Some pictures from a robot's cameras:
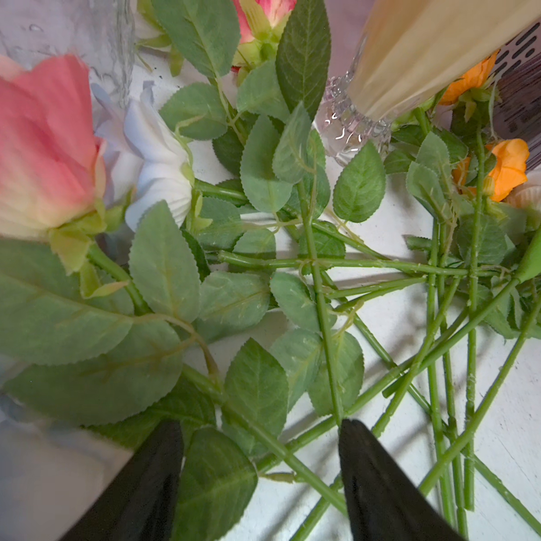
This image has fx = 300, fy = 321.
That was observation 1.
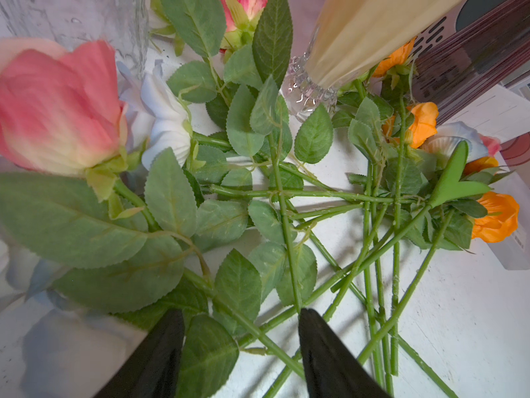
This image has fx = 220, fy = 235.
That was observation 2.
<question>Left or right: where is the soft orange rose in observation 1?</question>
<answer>right</answer>
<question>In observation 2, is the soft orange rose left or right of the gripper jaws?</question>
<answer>right</answer>
